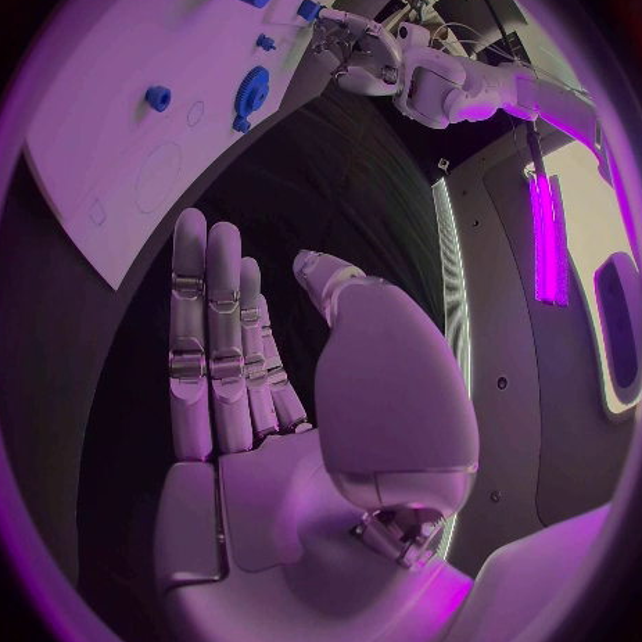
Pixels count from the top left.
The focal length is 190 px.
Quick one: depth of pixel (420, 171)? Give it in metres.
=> 2.28 m
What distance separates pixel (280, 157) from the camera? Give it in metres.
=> 0.78 m
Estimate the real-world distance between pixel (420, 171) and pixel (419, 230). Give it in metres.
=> 1.35 m
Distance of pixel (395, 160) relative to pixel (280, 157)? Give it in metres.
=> 1.61 m
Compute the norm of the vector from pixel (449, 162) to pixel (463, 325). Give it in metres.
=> 2.22 m
